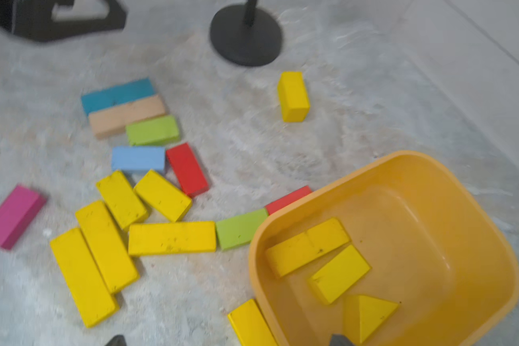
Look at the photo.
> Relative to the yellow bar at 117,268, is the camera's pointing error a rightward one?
yes
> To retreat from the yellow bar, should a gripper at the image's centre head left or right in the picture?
right
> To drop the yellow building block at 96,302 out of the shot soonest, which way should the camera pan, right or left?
right
